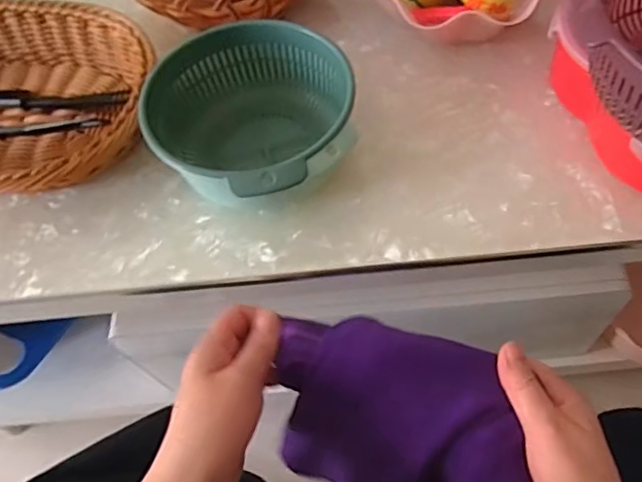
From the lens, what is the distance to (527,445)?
1.047 feet

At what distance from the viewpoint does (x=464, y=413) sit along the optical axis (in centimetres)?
34.0

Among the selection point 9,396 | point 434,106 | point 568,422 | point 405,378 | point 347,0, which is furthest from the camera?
point 9,396

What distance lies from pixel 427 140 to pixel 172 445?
322 mm

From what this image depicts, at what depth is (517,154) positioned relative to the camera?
0.476 meters

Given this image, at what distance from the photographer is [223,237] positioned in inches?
18.61

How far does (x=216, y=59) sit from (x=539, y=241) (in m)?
0.317

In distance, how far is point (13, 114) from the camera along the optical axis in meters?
0.559

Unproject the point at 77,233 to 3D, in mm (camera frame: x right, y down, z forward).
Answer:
(-196, -6, 493)

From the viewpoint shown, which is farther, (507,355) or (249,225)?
(249,225)

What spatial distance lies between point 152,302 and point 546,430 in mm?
441

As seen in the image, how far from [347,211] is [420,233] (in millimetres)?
66

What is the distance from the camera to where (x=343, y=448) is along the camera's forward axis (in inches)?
15.47

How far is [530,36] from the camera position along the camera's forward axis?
0.539 meters

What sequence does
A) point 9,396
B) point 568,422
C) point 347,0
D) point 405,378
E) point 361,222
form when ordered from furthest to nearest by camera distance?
point 9,396
point 347,0
point 361,222
point 405,378
point 568,422

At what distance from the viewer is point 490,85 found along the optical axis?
522 millimetres

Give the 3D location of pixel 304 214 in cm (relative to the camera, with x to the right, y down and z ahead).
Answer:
(-1.1, -2.2, 47.6)

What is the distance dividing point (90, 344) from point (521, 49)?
2.434ft

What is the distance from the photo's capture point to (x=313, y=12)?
613 millimetres

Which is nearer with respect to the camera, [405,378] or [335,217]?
[405,378]

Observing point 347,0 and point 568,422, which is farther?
point 347,0

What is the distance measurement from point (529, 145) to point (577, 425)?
10.21 inches

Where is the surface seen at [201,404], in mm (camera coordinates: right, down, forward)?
(-66, 93, 333)
